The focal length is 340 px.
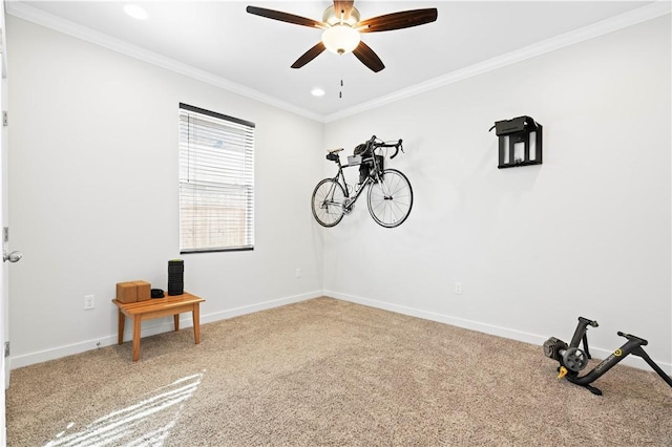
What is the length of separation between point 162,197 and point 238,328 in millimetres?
1545

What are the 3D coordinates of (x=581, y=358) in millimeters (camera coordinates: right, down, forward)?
(1707, 939, 2352)

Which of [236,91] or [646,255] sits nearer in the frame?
[646,255]

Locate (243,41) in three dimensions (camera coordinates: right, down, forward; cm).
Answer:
(-84, -164, 304)

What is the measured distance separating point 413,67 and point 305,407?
3.26 meters

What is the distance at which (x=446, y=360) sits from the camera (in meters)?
2.76

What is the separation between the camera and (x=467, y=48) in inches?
123

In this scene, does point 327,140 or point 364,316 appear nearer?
point 364,316

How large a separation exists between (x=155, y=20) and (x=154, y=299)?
2.36 m

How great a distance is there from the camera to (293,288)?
184 inches

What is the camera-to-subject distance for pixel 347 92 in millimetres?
4160

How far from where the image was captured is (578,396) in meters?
2.19

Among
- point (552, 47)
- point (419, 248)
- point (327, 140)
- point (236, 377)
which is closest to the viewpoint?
point (236, 377)

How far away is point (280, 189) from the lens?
4488mm

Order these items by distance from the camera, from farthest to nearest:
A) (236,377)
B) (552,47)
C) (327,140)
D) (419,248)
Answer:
1. (327,140)
2. (419,248)
3. (552,47)
4. (236,377)

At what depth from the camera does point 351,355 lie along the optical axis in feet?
9.35

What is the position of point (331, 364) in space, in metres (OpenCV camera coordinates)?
(-0.04, 1.11, 2.66)

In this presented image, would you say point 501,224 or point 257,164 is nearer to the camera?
point 501,224

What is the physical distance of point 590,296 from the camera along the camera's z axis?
284 cm

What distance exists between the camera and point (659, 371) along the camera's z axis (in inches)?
82.0

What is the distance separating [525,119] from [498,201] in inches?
32.0

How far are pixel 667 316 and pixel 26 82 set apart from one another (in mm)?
5178

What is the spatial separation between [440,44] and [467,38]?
232mm
